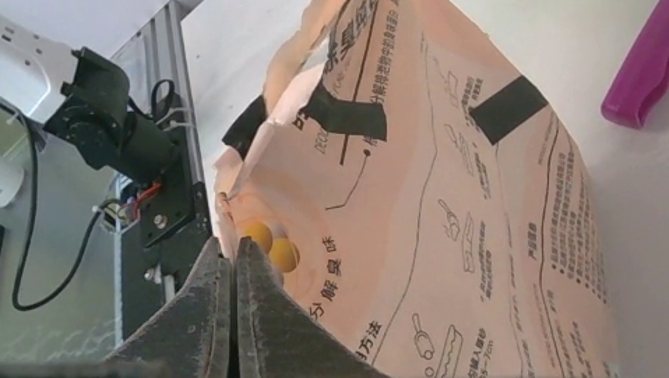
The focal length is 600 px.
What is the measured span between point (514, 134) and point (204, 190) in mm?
381

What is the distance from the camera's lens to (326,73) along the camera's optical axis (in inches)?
6.53

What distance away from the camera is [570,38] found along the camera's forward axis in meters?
0.43

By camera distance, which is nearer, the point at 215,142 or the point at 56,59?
the point at 56,59

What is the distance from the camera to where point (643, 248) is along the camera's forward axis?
0.34 meters

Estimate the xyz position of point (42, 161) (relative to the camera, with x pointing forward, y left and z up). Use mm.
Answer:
(855, 441, 42)

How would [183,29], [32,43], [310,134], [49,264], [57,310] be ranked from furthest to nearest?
1. [183,29]
2. [49,264]
3. [57,310]
4. [32,43]
5. [310,134]

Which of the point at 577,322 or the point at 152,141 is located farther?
the point at 152,141

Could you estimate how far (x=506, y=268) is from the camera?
0.758ft

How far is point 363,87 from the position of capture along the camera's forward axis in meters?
0.18

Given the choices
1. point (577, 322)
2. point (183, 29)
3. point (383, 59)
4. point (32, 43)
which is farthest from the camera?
point (183, 29)

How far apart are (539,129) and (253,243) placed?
0.593 ft

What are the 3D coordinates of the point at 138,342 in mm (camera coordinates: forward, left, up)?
(84, 28, -22)

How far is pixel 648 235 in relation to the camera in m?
0.34

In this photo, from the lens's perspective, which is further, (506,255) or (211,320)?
(506,255)

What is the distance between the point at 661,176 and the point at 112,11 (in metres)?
0.73

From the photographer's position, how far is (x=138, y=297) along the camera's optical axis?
56.3 centimetres

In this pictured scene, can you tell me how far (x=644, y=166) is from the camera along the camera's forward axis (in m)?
0.36

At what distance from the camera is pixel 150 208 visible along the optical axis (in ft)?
2.00

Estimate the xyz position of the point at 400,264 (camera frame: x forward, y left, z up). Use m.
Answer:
(0.178, -0.018, -0.022)

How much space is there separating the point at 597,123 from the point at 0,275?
0.74 m

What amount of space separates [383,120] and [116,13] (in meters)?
0.77

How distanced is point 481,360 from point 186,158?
18.53 inches
